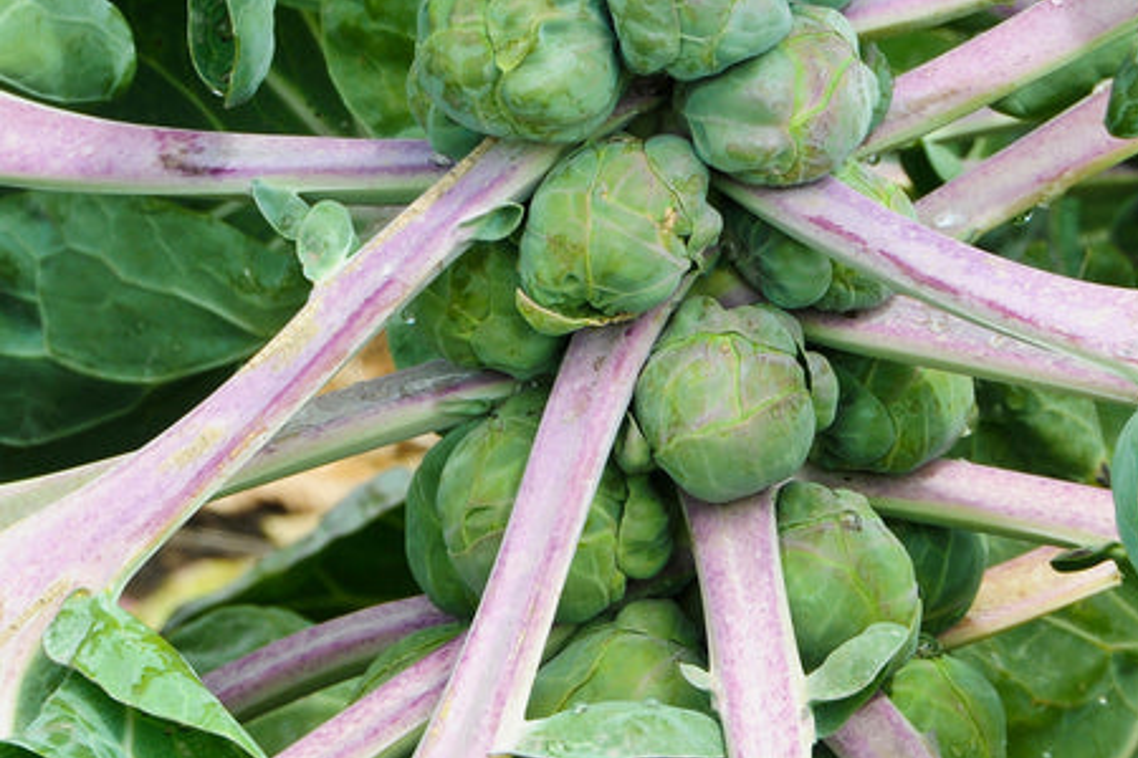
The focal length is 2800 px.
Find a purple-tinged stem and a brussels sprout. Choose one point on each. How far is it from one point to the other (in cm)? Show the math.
Purple-tinged stem: pixel (527, 574), depth ≈ 42.5 cm
Brussels sprout: pixel (494, 496), depth ≈ 44.6 cm
Difference across the image ≈ 1.1 cm
Depth difference = 44.6 − 42.5 = 2.1 cm
Distance = √(difference across the image² + depth difference²) = √(1.1² + 2.1²) = 2.4 cm
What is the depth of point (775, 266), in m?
0.450
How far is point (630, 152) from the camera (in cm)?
43.7
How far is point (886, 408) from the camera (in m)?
0.468
